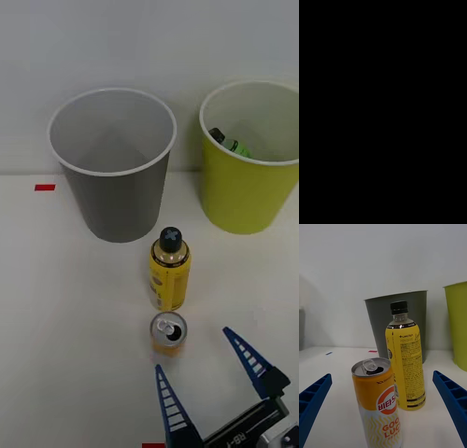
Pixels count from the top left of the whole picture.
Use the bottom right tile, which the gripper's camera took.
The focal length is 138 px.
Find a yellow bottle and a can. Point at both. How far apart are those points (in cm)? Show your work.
Yellow bottle: pixel (405, 362), depth ≈ 23.7 cm
Can: pixel (378, 398), depth ≈ 15.8 cm
Gap in the image plane ≈ 5.2 cm
Depth gap = 23.7 - 15.8 = 7.9 cm
Total distance = √(gap in the image plane² + depth gap²) = √(5.2² + 7.9²) = 9.5 cm
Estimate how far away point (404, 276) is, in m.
0.520
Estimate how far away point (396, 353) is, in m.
0.237
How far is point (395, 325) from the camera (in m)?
0.238
